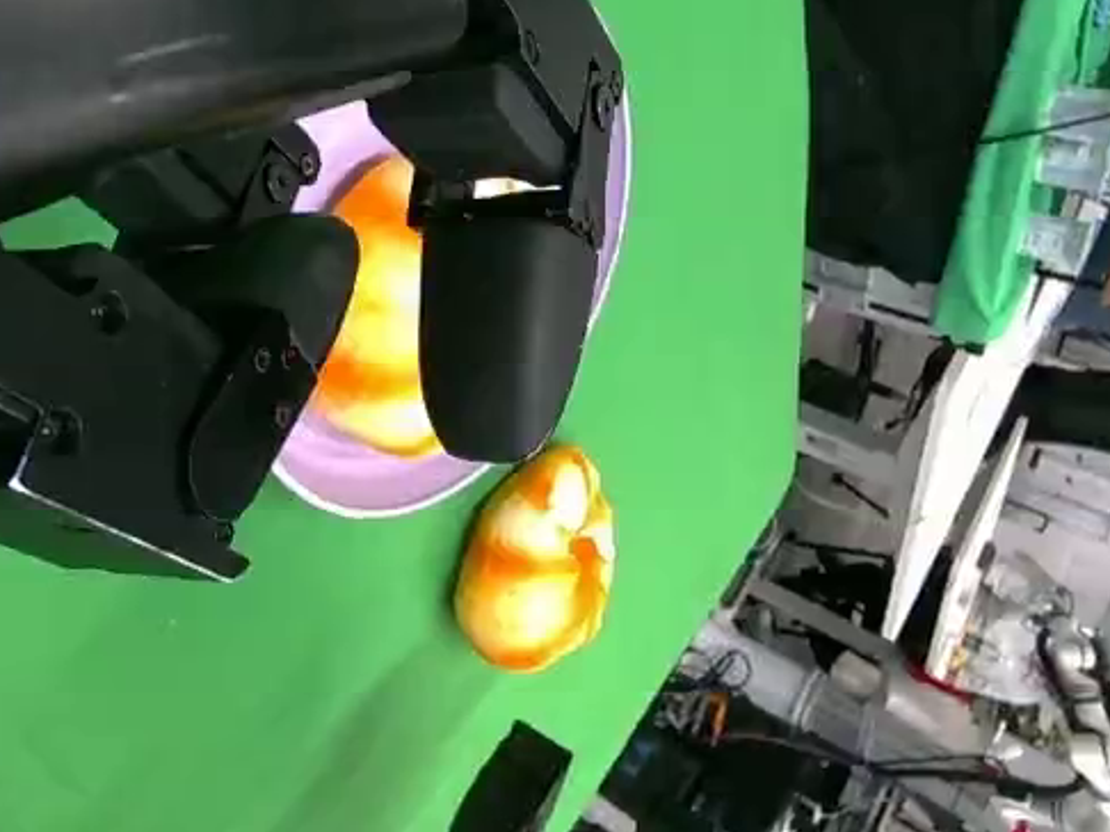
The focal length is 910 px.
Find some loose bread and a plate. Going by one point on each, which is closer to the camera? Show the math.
Loose bread: pixel (535, 565), depth ≈ 40.1 cm
Plate: pixel (339, 474), depth ≈ 30.8 cm
Compare the depths: 30.8 < 40.1
Answer: plate
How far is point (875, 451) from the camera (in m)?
1.442
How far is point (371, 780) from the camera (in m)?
0.404
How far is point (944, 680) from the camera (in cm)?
268.6
